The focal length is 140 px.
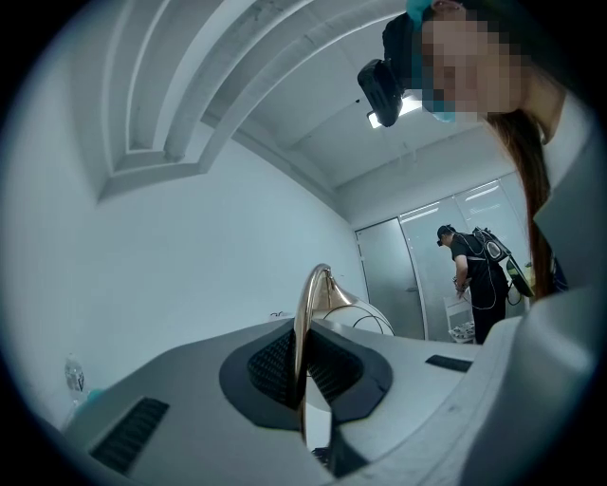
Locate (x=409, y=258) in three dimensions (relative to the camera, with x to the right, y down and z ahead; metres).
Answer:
(1.802, 0.263, 2.140)

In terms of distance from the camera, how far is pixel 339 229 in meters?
2.250

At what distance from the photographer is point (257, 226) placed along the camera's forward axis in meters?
1.010

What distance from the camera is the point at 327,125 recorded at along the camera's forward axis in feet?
5.757

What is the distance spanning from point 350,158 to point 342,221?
119.9 cm

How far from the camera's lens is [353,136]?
6.313ft

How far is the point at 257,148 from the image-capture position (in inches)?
57.35

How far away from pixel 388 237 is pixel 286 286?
220.4 cm

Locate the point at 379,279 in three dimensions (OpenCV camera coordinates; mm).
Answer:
(1371, 659, 2393)

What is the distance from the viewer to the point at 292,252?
4.053 ft

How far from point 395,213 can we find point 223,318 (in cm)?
285.3

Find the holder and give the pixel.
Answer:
(303,321)

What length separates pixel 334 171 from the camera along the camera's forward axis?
2665mm

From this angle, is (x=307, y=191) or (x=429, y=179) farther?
(x=429, y=179)

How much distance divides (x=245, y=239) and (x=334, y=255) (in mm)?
1245

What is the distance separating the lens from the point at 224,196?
84.6 centimetres

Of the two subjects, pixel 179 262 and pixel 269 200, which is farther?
pixel 269 200

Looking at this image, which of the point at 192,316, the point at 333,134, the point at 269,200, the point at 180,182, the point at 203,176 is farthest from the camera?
the point at 333,134
